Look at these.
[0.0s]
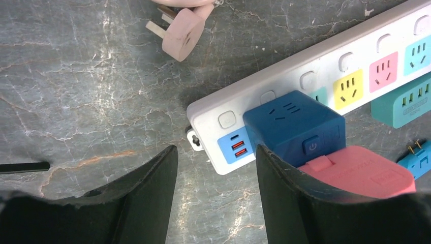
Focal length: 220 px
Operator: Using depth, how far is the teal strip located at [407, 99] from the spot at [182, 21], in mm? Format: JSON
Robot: {"value_mm": 265}
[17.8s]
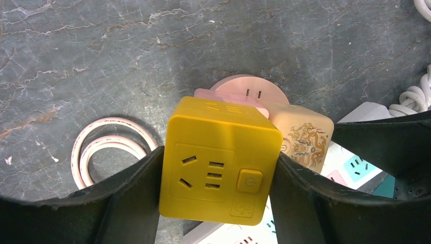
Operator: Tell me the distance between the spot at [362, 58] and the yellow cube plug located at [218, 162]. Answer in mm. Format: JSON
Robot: {"value_mm": 246}
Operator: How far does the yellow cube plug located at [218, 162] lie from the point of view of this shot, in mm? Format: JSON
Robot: {"value_mm": 111}
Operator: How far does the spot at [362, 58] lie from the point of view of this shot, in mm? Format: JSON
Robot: {"value_mm": 259}
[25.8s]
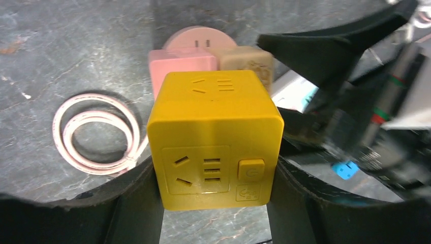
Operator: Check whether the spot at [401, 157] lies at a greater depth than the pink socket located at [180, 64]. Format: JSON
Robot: {"value": false}
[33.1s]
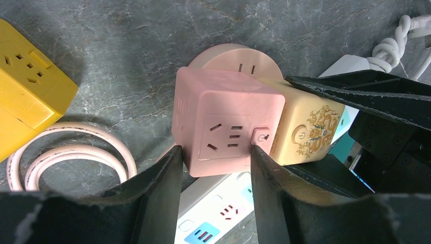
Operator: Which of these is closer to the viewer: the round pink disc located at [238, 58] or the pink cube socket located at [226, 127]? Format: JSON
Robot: {"value": "pink cube socket"}
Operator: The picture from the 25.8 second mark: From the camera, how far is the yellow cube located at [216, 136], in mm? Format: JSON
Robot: {"value_mm": 96}
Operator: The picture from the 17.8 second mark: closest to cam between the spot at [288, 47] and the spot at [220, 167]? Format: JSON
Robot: {"value": "spot at [220, 167]"}
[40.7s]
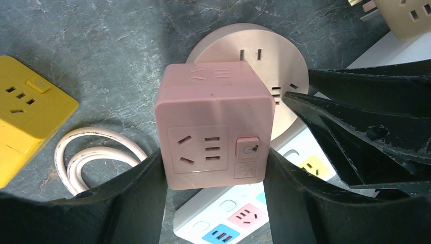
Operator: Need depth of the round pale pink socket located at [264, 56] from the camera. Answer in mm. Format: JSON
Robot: {"value_mm": 157}
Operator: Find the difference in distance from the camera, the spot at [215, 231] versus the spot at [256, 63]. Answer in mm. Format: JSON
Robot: {"value_mm": 93}
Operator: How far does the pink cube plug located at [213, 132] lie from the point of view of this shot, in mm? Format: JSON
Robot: {"value_mm": 111}
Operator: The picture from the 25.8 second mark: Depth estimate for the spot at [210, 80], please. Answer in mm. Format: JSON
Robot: {"value_mm": 125}
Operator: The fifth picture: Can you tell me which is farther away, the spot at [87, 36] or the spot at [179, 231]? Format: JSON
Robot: {"value": "spot at [179, 231]"}
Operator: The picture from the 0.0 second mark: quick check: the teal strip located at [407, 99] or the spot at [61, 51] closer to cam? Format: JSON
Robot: {"value": "spot at [61, 51]"}
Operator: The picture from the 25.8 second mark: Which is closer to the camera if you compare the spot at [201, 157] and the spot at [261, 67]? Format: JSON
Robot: {"value": "spot at [201, 157]"}
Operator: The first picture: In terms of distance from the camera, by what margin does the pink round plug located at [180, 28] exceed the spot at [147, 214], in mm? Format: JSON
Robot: {"value_mm": 67}
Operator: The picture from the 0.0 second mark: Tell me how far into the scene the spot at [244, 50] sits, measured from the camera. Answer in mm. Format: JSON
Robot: {"value_mm": 206}
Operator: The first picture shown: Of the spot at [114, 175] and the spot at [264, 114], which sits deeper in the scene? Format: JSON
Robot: {"value": "spot at [114, 175]"}
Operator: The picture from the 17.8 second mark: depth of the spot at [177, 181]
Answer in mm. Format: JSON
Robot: {"value_mm": 112}
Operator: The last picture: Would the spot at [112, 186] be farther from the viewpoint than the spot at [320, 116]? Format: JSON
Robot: {"value": false}
